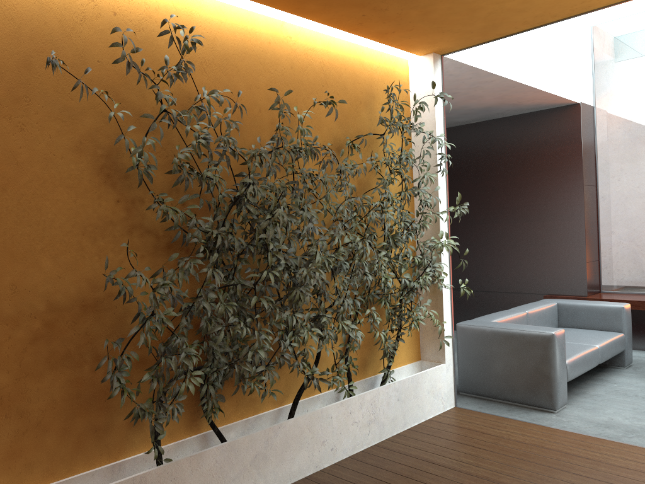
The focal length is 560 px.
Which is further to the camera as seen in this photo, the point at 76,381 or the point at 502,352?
the point at 502,352

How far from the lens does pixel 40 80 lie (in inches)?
106

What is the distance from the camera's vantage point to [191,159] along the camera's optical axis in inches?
117

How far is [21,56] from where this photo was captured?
2.64m

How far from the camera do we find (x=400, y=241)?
13.8ft

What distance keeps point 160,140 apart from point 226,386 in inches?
60.0

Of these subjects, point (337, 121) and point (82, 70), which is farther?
point (337, 121)

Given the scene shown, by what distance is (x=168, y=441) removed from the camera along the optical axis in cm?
314

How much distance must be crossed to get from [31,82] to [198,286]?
1.37m

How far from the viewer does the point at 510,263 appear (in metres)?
7.62

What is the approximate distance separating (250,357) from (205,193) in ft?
3.43

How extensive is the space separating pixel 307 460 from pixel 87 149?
227cm

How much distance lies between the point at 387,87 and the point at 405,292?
1652 millimetres

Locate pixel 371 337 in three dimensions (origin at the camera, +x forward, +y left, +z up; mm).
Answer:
(4403, -390, -752)

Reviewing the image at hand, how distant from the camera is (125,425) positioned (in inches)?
117

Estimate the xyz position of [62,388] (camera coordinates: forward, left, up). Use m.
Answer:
(2.74, 1.27, -0.72)

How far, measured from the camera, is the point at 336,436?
374cm

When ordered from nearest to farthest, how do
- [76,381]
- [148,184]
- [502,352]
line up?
[76,381] → [148,184] → [502,352]

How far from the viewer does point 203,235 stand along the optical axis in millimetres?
3325

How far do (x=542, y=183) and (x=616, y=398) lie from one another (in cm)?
324

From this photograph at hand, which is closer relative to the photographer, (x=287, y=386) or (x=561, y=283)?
(x=287, y=386)

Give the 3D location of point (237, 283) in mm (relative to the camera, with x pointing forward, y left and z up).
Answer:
(3194, 488, -236)

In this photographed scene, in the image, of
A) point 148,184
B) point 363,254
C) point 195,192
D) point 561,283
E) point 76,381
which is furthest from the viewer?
point 561,283
